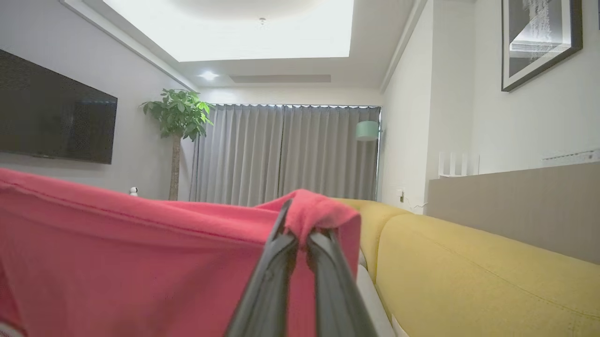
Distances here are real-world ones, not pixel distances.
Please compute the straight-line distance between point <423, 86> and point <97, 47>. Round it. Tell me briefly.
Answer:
My estimate is 3.0 m.
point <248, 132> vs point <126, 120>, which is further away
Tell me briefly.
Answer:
I'd go with point <248, 132>.
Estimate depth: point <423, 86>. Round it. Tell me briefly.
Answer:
Estimated at 1.7 m.
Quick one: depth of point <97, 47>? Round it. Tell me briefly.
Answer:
That's 2.2 m.
